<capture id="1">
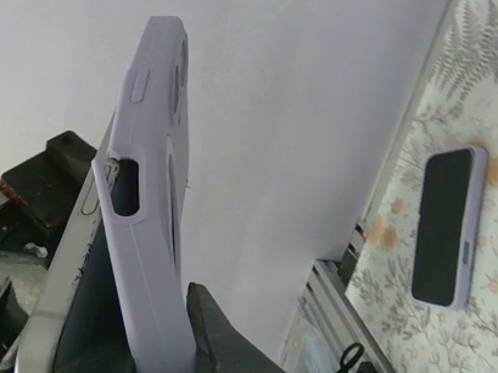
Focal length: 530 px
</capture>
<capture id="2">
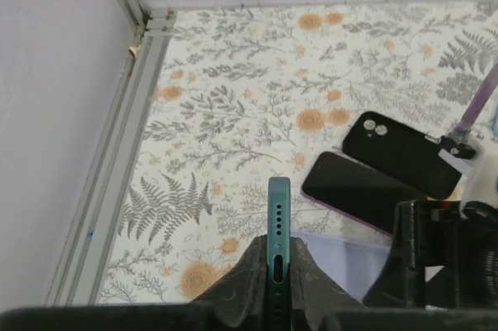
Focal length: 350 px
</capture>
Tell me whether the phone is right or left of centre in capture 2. right
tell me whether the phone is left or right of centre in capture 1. right
